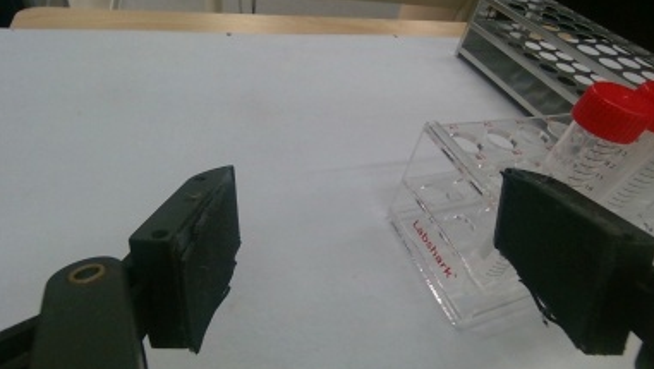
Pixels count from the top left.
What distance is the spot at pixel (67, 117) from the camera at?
Roughly 250 mm.
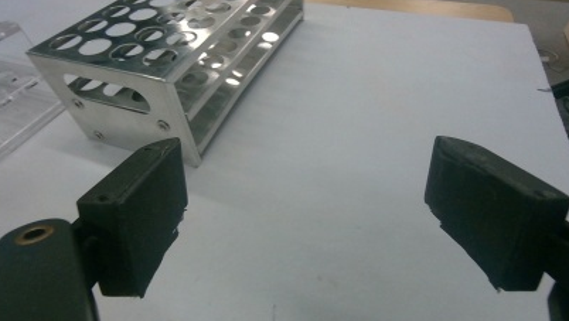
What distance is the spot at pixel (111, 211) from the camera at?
Roughly 64 mm.
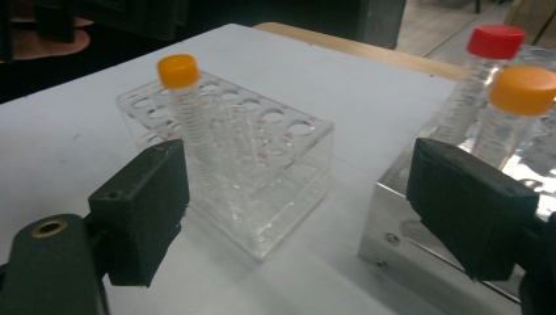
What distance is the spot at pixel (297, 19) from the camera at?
Roughly 1279 mm.
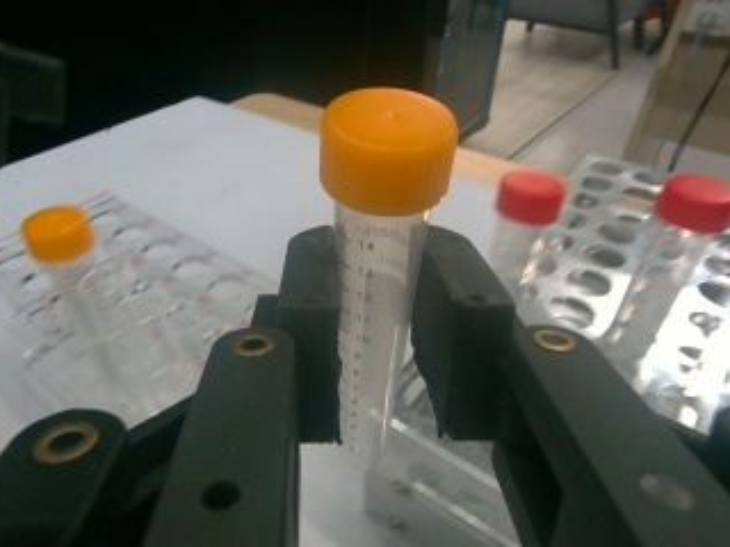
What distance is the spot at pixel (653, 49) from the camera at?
Roughly 3456 mm.
